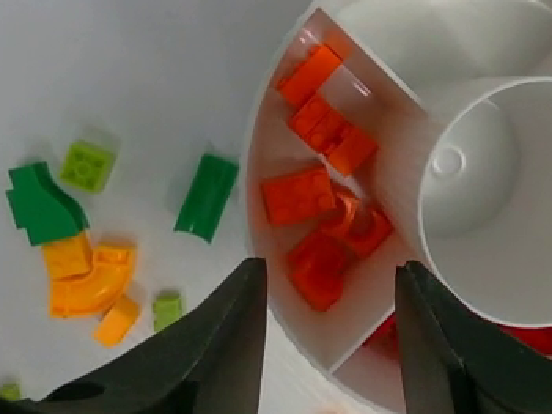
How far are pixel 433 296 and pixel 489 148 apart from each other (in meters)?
0.140

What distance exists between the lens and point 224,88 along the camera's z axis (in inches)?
10.08

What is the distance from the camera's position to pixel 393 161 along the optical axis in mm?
179

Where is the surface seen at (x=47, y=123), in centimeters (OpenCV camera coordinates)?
(-9.2, -3.4, 26.0)

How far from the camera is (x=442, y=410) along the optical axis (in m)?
0.084

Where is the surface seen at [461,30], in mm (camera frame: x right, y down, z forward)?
(72, -68, 232)

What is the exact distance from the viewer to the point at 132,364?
8.8cm

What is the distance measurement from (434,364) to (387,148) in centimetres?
11.3

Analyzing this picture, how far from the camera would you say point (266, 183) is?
22.2 centimetres

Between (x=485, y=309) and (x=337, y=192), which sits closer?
(x=485, y=309)

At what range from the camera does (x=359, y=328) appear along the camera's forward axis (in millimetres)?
180

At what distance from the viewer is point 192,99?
0.257 metres

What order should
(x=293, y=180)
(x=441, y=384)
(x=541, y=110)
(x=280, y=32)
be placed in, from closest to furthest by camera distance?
(x=441, y=384)
(x=541, y=110)
(x=293, y=180)
(x=280, y=32)

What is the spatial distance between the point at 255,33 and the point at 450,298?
17.0cm

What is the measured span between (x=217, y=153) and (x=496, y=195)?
0.376 feet

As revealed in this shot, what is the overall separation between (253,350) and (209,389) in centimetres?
4.1

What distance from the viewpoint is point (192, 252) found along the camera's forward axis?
269 mm

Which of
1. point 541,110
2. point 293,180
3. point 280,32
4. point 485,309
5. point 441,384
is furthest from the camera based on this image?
point 280,32

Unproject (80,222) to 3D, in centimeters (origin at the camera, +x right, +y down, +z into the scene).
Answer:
(-7.8, 0.6, 26.0)

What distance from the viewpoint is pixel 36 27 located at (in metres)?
0.253

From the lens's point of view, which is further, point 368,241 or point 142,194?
point 142,194

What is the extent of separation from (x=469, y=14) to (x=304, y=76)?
7.0 centimetres

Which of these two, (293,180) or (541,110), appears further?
(293,180)
